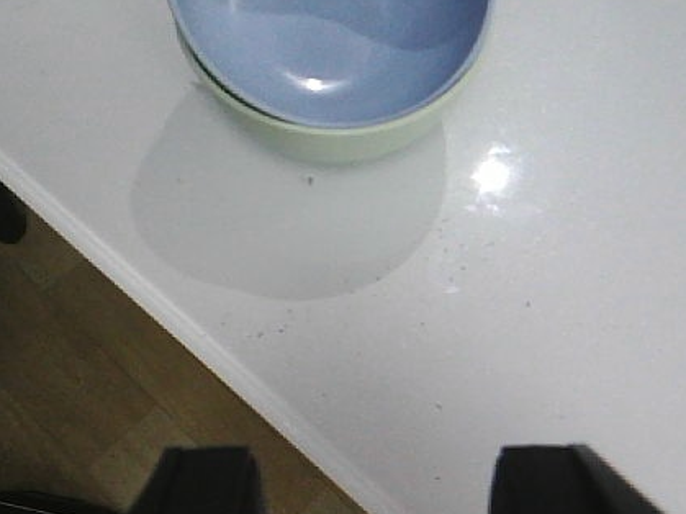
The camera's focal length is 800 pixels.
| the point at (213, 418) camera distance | 44.4 inches |
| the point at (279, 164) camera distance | 15.0 inches |
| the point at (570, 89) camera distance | 15.8 inches |
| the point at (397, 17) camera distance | 15.1 inches |
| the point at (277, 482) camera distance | 42.5 inches |
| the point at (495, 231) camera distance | 14.4 inches |
